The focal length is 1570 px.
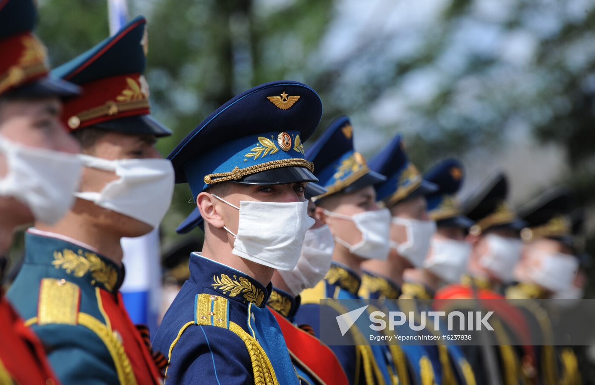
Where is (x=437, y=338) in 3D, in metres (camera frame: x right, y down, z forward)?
(1.07, 1.11, 11.94)

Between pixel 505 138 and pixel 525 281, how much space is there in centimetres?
865

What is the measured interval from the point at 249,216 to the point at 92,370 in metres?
1.82

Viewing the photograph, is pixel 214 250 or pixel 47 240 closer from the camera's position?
pixel 47 240

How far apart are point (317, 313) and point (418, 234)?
10.1 ft

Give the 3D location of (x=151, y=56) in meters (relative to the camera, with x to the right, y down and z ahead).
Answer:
(-2.17, -2.03, 23.38)

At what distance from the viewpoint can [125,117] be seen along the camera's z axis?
219 inches

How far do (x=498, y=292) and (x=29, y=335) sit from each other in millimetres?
14781

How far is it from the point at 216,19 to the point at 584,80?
697cm

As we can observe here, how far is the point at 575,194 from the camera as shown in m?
27.9

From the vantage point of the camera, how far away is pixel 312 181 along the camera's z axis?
6512mm

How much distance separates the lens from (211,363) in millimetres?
5719

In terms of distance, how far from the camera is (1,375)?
3752 mm

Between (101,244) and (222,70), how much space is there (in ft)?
63.0

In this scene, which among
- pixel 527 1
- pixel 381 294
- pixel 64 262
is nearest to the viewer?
pixel 64 262

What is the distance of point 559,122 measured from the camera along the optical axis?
27.7 m

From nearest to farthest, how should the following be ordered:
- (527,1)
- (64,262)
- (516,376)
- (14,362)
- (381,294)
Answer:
(14,362), (64,262), (381,294), (516,376), (527,1)

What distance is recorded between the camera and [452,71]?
26031 millimetres

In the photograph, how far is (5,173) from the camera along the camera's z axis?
3848mm

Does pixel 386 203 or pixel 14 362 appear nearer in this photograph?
pixel 14 362

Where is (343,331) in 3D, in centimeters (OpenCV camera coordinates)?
(24, 74, 832)

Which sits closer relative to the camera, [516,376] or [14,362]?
[14,362]

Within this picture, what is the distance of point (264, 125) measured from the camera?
656cm
